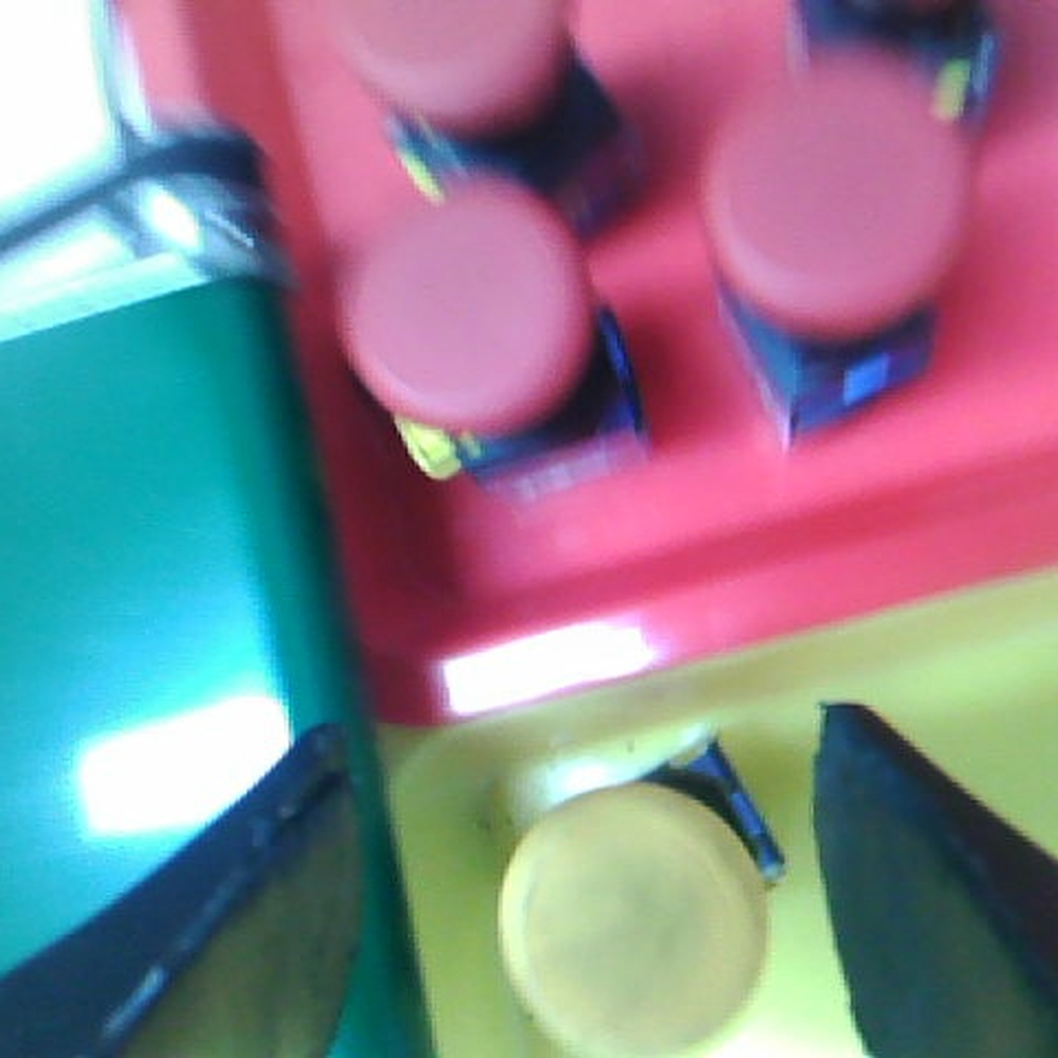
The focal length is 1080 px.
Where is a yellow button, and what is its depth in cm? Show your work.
Pixel: (633, 904)
Edge pixels: (501, 920), (765, 920)
Size in pixels = 765 - 501 = 264 px
Real size ≈ 3.8 cm
Distance from the camera = focal length × real size / size in pixels = 1080 × 3.8 / 264 = 15.5 cm
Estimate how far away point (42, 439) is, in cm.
18.5
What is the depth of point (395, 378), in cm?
16.9
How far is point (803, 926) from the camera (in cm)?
22.7
